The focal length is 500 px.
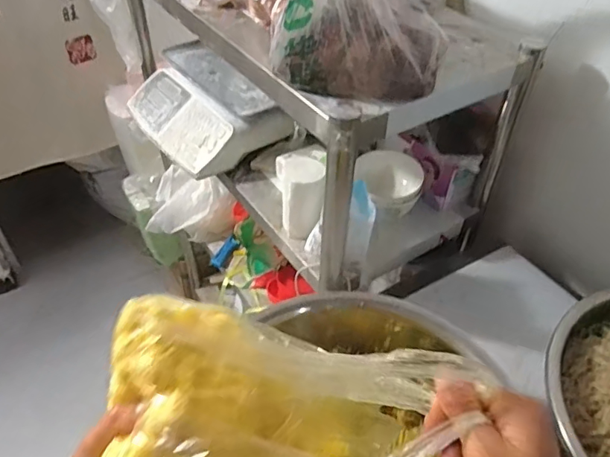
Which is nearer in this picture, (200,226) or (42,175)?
(200,226)

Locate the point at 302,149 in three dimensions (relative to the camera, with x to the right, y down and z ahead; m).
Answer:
(-0.006, -0.155, 0.995)

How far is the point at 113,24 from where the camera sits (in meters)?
1.096

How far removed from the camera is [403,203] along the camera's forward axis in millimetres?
878

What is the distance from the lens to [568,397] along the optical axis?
60.3 cm

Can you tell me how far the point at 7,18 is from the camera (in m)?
1.371

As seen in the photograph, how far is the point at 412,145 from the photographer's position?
36.57 inches

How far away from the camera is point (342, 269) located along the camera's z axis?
0.786 meters

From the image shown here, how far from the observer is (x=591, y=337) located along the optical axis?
65.4 centimetres

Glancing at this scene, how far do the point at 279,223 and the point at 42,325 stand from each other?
1467 mm

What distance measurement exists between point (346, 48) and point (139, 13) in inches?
28.51

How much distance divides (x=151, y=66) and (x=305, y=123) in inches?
25.65

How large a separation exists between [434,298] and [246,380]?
20.16 inches

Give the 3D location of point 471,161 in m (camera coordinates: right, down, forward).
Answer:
(0.276, -0.111, 0.842)

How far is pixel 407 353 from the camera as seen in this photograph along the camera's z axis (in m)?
0.334

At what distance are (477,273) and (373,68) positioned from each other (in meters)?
0.431

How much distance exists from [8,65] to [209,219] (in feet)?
2.598

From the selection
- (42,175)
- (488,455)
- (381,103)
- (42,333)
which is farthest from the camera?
(42,333)

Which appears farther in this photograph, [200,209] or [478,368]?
[200,209]

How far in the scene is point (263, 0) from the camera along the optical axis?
76.1 cm

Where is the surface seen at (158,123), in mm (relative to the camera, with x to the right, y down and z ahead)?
(-310, -223, 1060)

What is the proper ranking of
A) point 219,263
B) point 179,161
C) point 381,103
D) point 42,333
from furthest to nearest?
point 42,333 → point 219,263 → point 179,161 → point 381,103

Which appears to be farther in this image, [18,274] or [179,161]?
[18,274]
